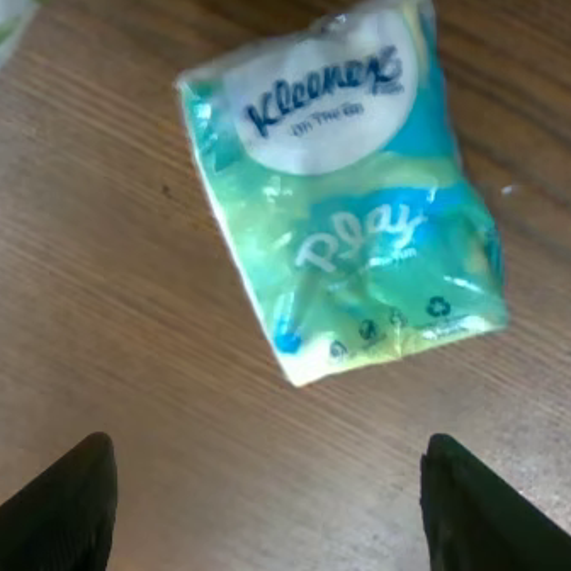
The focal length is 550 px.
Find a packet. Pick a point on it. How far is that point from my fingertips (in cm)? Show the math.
Where the fingertips would meet: at (260, 466), depth ~ 9.5 cm
Packet: at (359, 230), depth ~ 10.8 cm
Forward = object depth - fingertip depth = 10.8 - 9.5 = 1.3 cm
Right of the fingertips ~ 1.9 cm
Down from the fingertips ~ -4.1 cm
Straight-line distance = sqrt(forward**2 + right**2 + down**2) = sqrt(1.3**2 + 1.9**2 + (-4.1)**2) = 4.7 cm
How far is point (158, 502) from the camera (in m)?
0.18
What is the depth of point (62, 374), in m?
0.17
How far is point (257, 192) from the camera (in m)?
0.11
